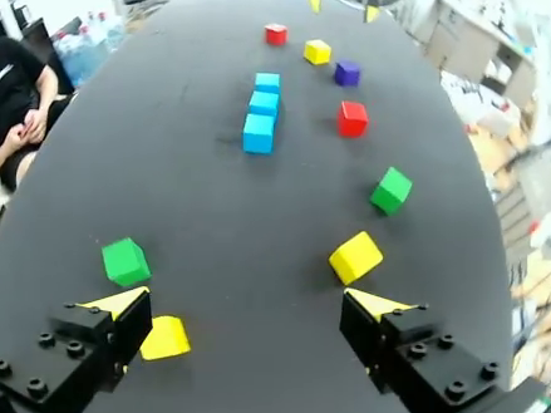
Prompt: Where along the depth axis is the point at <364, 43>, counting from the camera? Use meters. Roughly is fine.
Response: 0.47

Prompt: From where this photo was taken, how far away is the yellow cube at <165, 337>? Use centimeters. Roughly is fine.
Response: 17

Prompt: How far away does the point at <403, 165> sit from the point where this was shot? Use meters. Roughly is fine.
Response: 0.30

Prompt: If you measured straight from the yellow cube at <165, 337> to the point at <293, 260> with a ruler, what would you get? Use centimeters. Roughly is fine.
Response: 13

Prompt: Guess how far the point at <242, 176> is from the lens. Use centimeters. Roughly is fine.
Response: 27

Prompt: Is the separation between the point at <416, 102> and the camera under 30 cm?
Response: No

